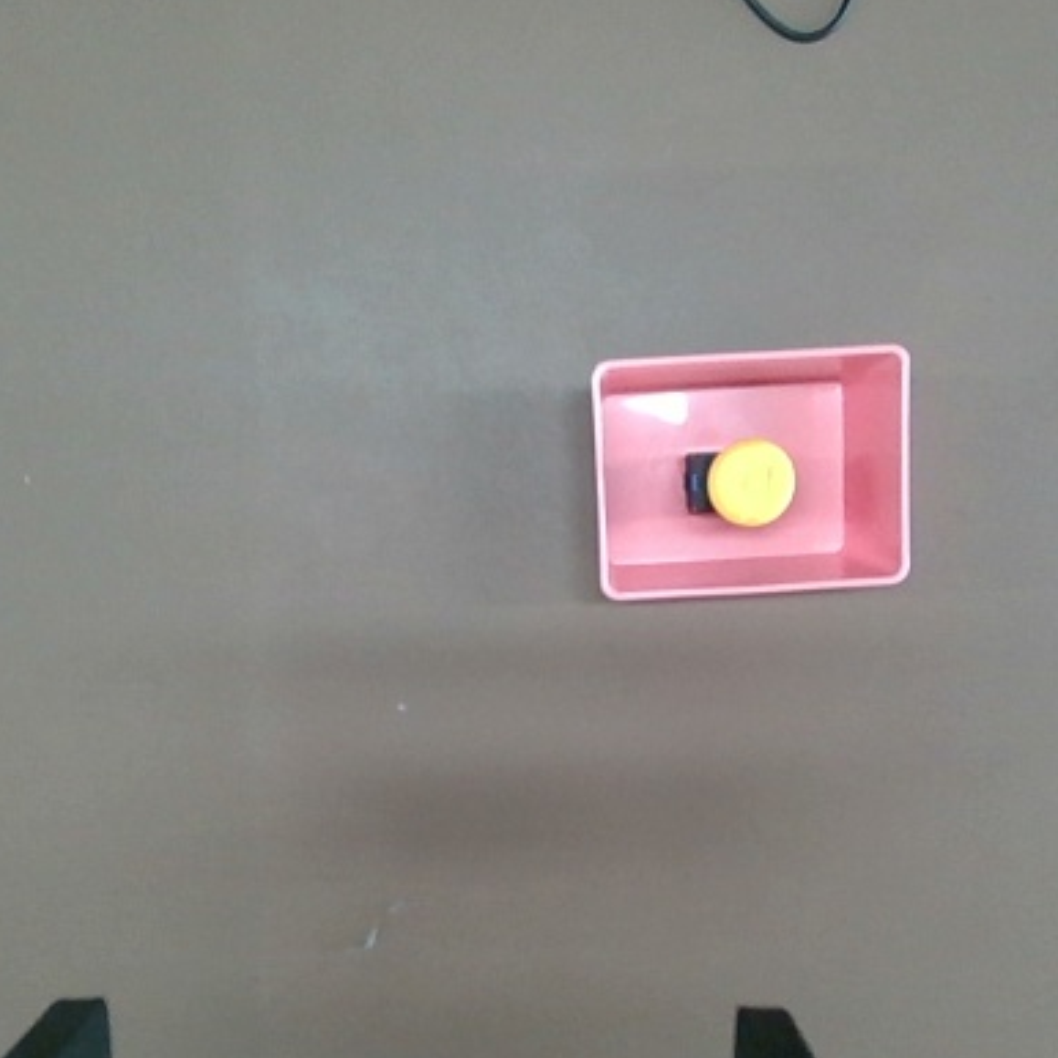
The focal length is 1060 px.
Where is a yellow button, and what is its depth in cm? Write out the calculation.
Location: (755, 472)
Edges: (708, 482), (796, 482)
Apparent span = 796 - 708 = 88 px
Actual span ≈ 4.0 cm
Depth = focal length × actual span / apparent span = 1060 × 4.0 / 88 = 48.2 cm
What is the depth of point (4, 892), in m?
0.590
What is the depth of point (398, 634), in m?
0.567
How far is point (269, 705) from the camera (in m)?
0.573
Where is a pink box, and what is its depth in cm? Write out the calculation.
Location: (834, 404)
Edges: (599, 480), (906, 465)
Apparent span = √((906 - 599)² + (480 - 465)²) = 307 px
Actual span ≈ 15.0 cm
Depth = focal length × actual span / apparent span = 1060 × 15.0 / 307 = 51.8 cm
